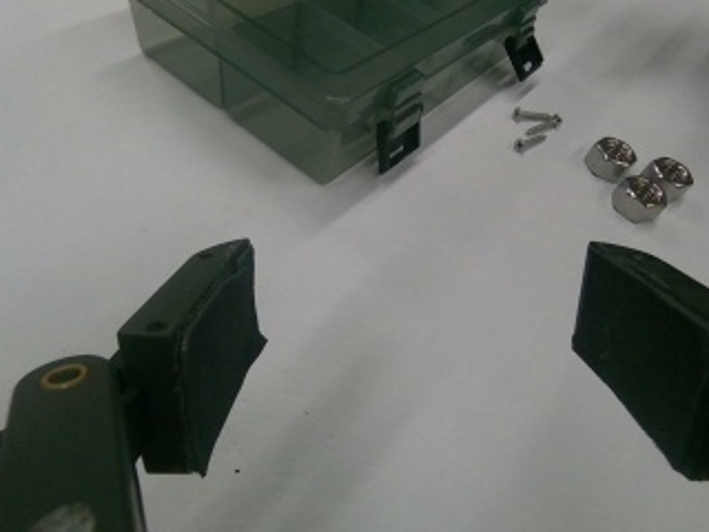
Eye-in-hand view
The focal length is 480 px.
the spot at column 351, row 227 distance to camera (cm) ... 20.0
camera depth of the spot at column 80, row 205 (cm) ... 18.5
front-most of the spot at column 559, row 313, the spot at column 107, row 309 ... spot at column 107, row 309
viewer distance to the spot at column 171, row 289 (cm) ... 8.0
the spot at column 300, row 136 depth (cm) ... 19.8
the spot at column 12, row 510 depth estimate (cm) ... 4.6
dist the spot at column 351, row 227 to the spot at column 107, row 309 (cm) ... 9.5
